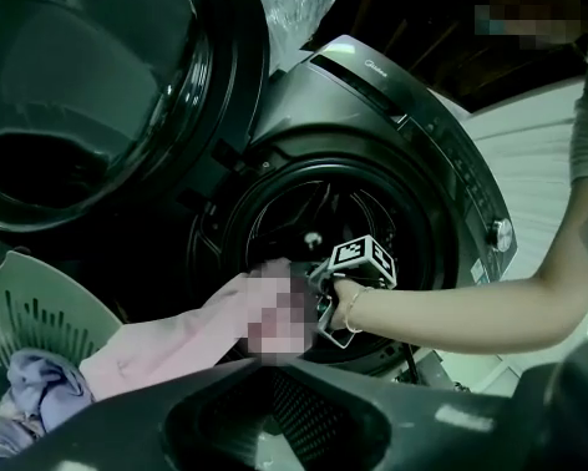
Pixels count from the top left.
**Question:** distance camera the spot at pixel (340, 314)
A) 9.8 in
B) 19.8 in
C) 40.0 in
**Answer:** A

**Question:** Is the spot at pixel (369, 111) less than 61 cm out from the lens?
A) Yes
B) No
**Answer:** A

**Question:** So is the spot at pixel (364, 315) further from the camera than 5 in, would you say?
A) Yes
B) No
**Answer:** A

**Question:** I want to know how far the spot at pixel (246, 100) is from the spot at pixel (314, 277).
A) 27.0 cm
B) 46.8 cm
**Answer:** A

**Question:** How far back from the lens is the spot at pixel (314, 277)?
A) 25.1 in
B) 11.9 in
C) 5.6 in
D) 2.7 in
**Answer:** B

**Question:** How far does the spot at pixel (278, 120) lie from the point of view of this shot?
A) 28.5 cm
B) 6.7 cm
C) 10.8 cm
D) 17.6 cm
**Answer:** A

